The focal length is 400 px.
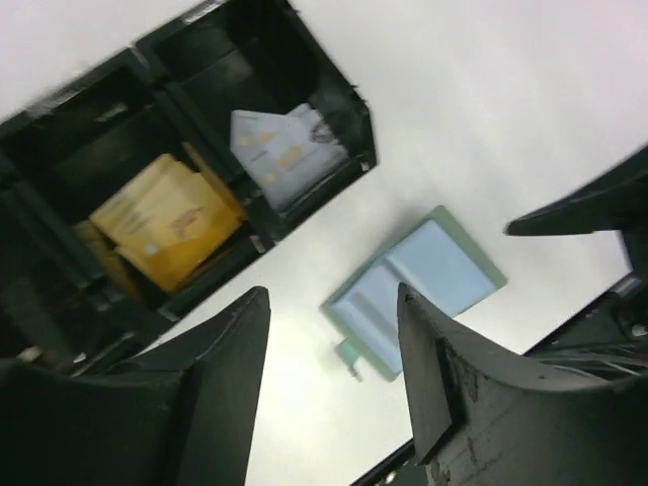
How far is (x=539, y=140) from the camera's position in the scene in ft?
1.466

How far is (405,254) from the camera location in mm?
382

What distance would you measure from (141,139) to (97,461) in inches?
13.88

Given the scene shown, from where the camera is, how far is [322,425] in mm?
374

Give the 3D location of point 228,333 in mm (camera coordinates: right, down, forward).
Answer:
(-24, 22, 96)

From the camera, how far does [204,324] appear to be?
10.3 centimetres

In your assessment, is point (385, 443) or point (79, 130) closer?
point (79, 130)

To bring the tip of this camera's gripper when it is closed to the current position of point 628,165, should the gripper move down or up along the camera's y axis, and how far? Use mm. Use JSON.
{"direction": "up", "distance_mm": 66}

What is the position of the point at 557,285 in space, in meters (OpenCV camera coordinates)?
(0.257, 0.046, 0.441)

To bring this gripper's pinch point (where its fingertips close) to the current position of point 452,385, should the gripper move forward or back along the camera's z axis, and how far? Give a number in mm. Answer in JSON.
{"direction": "back", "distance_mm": 73}

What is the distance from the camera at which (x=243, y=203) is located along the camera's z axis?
29.3cm

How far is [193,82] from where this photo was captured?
0.362 meters

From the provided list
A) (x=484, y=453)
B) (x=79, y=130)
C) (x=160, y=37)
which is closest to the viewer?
(x=484, y=453)

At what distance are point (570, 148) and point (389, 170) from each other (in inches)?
8.99

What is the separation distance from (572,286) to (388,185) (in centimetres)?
24.6

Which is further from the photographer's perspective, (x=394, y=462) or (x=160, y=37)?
(x=394, y=462)

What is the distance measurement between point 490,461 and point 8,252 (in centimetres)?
38.5

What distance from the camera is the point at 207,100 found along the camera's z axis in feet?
1.192

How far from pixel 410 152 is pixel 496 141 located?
0.105 metres

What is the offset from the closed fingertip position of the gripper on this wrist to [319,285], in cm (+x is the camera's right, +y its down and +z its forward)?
(-1.0, 2.1, 23.2)

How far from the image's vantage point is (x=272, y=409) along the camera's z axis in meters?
0.365

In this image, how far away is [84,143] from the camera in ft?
1.084

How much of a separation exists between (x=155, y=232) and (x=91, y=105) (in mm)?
109

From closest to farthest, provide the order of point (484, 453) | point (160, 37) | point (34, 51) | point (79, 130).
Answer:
point (484, 453) → point (160, 37) → point (79, 130) → point (34, 51)

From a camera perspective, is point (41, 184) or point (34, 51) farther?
point (34, 51)

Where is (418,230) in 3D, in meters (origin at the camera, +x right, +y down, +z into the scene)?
(0.083, -0.012, 0.367)

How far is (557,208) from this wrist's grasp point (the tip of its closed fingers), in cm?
18.8
